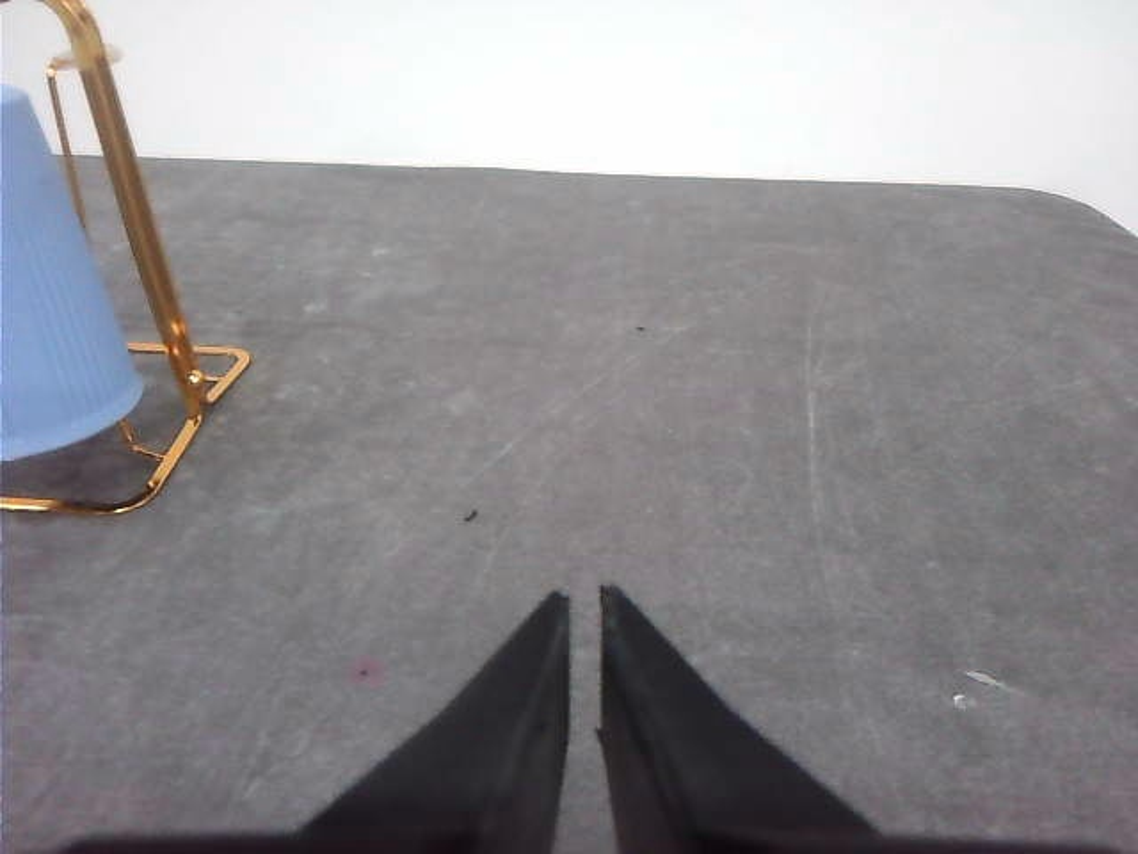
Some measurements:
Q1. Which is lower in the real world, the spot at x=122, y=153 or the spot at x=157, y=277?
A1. The spot at x=157, y=277.

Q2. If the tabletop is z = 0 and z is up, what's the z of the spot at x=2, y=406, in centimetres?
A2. 5.9 centimetres.

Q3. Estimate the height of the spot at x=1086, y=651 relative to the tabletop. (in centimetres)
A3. 0.0 centimetres.

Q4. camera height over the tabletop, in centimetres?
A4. 20.6 centimetres.

